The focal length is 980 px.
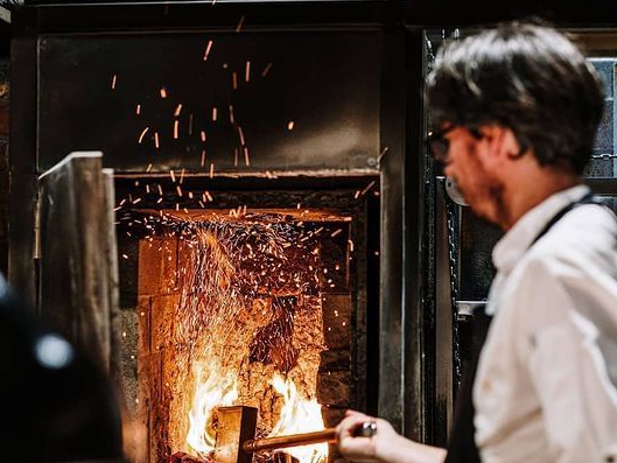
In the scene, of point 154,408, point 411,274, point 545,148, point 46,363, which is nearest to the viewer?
point 46,363

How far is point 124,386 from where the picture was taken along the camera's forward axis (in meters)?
4.62

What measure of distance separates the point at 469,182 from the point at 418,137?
183 cm

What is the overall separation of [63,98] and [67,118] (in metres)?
0.08

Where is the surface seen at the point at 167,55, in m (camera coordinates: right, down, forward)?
(-0.58, -0.72, 4.02)

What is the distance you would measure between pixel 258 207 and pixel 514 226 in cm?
239

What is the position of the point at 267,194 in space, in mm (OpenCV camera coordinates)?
(-179, -164, 4302)

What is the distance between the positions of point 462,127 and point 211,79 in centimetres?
206

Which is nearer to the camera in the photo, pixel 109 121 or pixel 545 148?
pixel 545 148

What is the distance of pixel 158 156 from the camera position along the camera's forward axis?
157 inches

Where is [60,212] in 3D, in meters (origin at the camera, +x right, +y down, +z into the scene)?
(-0.81, -0.06, 3.19)

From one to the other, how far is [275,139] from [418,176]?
59 cm

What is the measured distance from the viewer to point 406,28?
3920 millimetres

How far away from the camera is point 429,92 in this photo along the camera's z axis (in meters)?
2.23

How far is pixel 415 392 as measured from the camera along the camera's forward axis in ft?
12.6

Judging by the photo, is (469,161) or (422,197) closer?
(469,161)

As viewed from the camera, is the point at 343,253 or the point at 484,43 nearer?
the point at 484,43

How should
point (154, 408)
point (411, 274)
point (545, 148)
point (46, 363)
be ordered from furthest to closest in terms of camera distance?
point (154, 408) → point (411, 274) → point (545, 148) → point (46, 363)

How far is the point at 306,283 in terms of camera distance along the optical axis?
5.64m

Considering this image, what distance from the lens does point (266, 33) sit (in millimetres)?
3971

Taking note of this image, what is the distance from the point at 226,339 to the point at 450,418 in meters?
1.89

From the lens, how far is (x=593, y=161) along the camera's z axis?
461 cm

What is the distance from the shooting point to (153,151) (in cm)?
399
